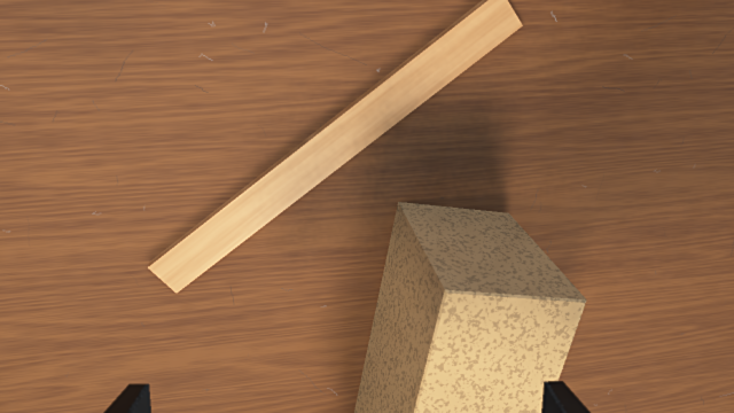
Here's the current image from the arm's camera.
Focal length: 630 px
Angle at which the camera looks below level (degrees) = 65
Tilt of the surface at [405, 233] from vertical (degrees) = 0
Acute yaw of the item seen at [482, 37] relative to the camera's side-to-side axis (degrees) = 37
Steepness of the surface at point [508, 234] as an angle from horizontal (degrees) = 90
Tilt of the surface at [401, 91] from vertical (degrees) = 90
